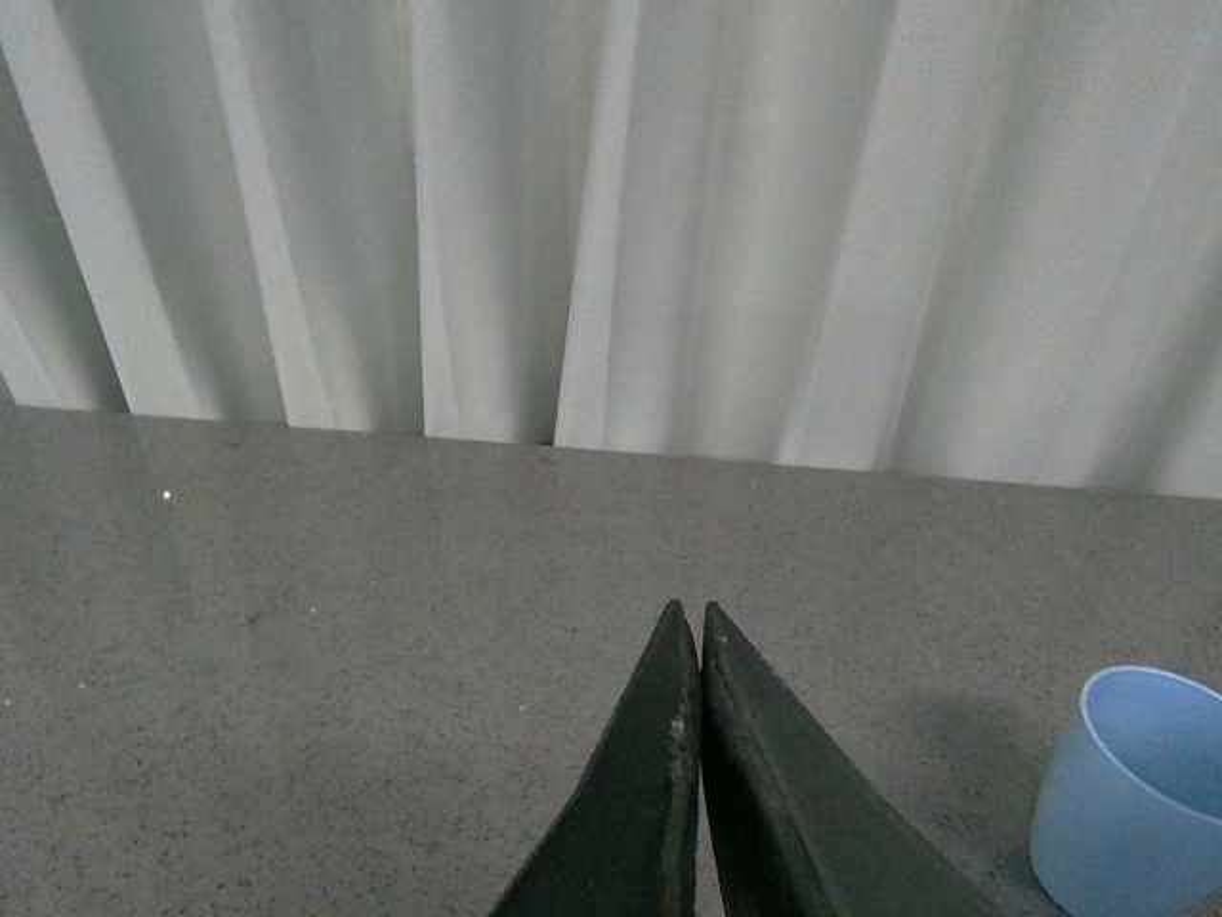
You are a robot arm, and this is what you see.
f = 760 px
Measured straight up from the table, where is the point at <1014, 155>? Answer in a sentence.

Measured up from the table, the point at <1014, 155> is at 10.6in.

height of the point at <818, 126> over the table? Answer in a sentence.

The point at <818, 126> is 11.0in above the table.

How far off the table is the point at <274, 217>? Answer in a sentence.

The point at <274, 217> is 8.1in above the table.

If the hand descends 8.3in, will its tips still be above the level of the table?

Yes.

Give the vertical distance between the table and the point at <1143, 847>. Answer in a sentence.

Measured up from the table, the point at <1143, 847> is at 2.7in.

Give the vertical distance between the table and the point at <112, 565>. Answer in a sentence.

Measured up from the table, the point at <112, 565> is at 0.0in.

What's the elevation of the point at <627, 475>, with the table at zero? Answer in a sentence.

The point at <627, 475> is 0.0in above the table.

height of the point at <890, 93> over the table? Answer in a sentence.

Relative to the table, the height of the point at <890, 93> is 12.0in.

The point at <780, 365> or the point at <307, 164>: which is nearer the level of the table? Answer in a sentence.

Of the point at <780, 365> and the point at <307, 164>, the point at <780, 365> is lower.

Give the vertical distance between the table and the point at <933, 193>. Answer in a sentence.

Measured up from the table, the point at <933, 193> is at 9.5in.

